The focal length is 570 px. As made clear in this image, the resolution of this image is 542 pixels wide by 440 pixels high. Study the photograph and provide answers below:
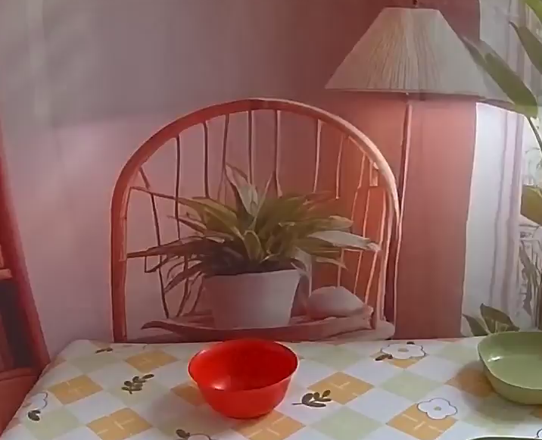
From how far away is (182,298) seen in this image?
827 millimetres

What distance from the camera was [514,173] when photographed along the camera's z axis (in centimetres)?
82.9

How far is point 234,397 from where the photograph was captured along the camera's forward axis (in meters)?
0.544

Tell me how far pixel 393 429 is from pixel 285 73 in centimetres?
46.5

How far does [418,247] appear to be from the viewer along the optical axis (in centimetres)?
84.4

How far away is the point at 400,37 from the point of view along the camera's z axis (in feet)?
2.439

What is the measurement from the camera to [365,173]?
2.615ft

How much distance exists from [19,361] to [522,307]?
82.5 cm

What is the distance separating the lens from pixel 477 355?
0.684 metres

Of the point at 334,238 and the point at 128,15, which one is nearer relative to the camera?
the point at 128,15

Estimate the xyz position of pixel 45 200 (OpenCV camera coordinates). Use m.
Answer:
(-0.308, -0.035, 0.734)

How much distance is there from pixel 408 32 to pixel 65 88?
1.510 ft

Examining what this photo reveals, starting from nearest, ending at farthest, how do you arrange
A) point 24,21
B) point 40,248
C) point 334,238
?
1. point 24,21
2. point 40,248
3. point 334,238

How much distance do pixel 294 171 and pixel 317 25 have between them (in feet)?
0.670

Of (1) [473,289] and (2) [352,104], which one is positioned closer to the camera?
(2) [352,104]

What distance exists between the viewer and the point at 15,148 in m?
0.702

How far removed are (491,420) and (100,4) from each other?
26.78 inches

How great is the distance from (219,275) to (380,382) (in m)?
0.297

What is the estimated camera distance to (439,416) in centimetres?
56.0

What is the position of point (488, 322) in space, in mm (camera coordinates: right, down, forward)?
(361, 162, 883)

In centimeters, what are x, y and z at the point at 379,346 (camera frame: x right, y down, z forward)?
(14.4, 16.6, 73.0)

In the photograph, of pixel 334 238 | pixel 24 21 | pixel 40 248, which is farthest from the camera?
pixel 334 238

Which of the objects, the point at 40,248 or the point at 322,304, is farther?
the point at 322,304
